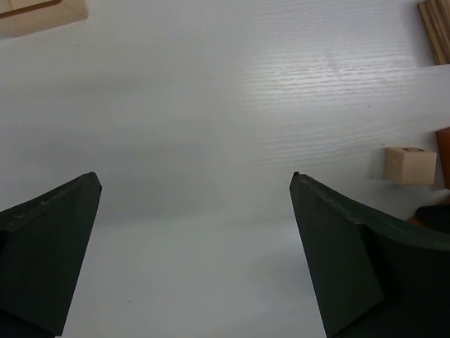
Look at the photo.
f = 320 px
[request] To reach the striped tan block at (x=443, y=12) from the image centre, should the gripper move away from or towards the image's right edge?
[reply] towards
[request] Which of the image's two halves, right or left, should you print if you want the small cube at (x=408, y=165) in the print?
[reply] right
[request] If a perception system reported the small cube at (x=408, y=165)'s side relative to the gripper in the camera view with left and right swapped by a bug, which side would it report, right or left?
[reply] left
